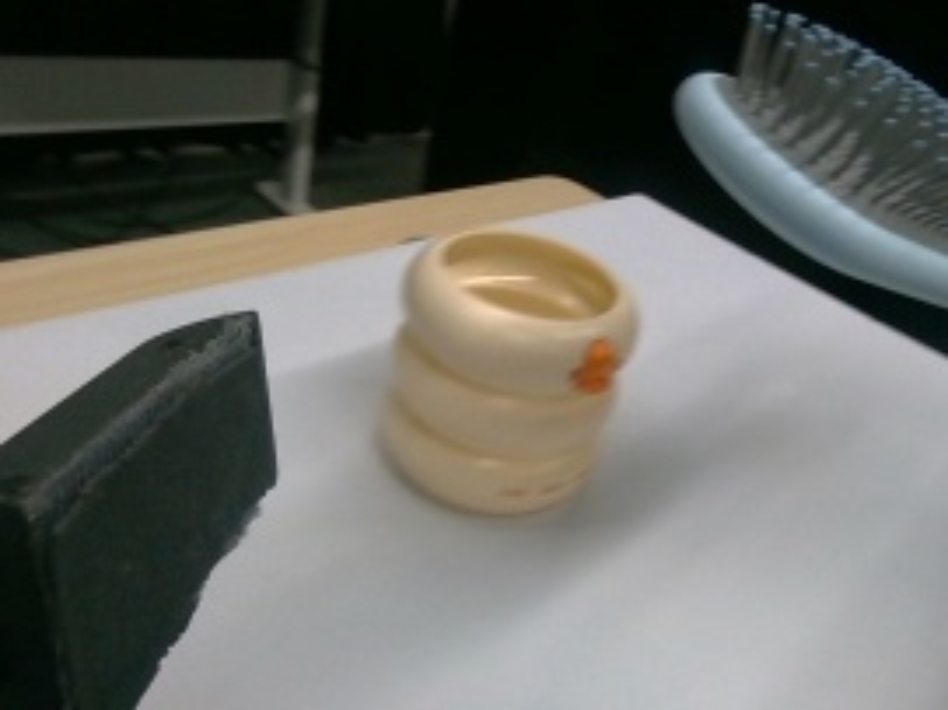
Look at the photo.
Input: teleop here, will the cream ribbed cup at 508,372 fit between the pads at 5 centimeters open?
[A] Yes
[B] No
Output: B
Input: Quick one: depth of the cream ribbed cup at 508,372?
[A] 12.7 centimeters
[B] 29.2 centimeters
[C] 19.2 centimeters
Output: B
